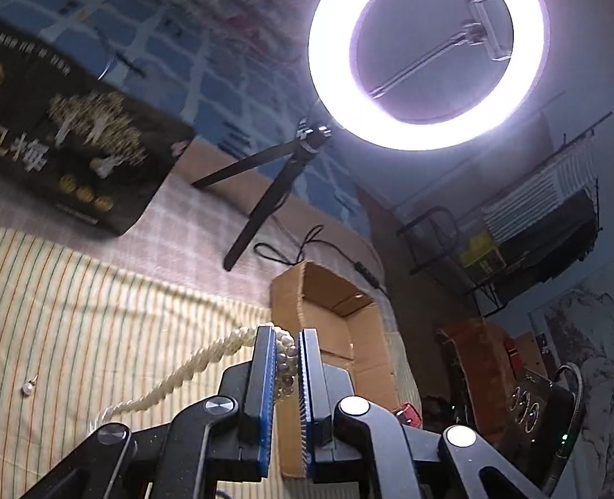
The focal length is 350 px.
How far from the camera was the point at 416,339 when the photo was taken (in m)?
1.638

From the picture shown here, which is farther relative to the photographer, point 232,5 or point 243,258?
point 232,5

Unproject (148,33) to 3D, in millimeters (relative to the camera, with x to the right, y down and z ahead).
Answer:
(-338, -474, 593)

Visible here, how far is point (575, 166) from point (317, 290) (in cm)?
217.0

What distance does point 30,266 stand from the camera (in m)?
0.223

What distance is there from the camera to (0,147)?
0.205 meters

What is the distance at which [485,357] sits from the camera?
1.596m

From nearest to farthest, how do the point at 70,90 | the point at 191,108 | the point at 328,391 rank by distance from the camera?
the point at 328,391
the point at 70,90
the point at 191,108

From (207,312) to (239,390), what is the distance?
0.929 feet

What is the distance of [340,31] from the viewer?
0.836ft

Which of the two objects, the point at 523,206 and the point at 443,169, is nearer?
the point at 523,206

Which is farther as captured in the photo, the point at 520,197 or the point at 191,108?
the point at 520,197

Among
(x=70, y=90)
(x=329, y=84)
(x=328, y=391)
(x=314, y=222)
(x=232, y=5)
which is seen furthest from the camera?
(x=232, y=5)

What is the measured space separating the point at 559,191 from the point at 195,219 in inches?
92.43

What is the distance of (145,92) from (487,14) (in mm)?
497

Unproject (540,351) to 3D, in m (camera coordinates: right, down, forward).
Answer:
(1.447, 0.620, 1.717)

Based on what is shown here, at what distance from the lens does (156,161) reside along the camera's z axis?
0.871ft

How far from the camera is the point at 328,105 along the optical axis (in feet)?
1.065

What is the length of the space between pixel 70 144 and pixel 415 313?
1.796 m

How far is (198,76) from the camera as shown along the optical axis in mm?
655

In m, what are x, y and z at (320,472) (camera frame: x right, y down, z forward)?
(0.004, 0.051, 0.067)

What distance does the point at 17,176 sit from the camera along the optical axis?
0.230 m

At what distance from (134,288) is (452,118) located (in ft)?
1.262
